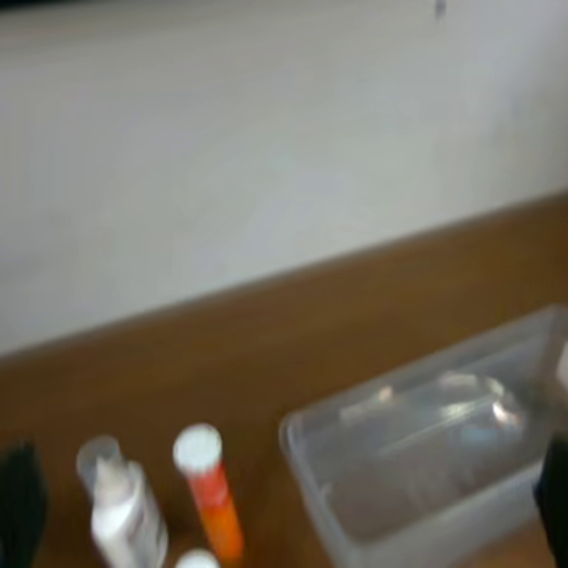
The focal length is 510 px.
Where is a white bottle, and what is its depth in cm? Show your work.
Pixel: (128, 527)
Edges: (93, 511), (151, 497)
Apparent size = √((151 - 93)² + (511 - 497)²) = 60 px
Real size ≈ 4.2 cm
Depth = focal length × real size / apparent size = 510 × 4.2 / 60 = 35.7 cm
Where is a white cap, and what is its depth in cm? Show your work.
Pixel: (198, 442)
Edges: (174, 449), (221, 449)
Apparent size = 221 - 174 = 47 px
Real size ≈ 3.5 cm
Depth = focal length × real size / apparent size = 510 × 3.5 / 47 = 38.0 cm
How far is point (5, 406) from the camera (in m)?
0.611
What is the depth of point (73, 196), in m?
0.614
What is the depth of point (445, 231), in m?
0.859
